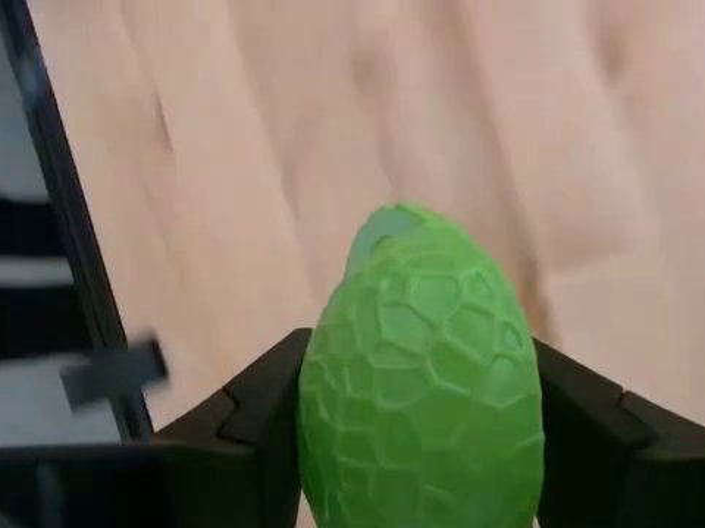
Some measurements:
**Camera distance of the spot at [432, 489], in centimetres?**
6.5 centimetres

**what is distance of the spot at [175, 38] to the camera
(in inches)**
8.8 inches

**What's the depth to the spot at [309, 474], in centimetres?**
7.5 centimetres

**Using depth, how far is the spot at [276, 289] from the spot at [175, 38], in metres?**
0.125 metres

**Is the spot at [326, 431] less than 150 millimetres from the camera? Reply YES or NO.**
YES

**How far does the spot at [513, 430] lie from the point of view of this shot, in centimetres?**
6.6 centimetres

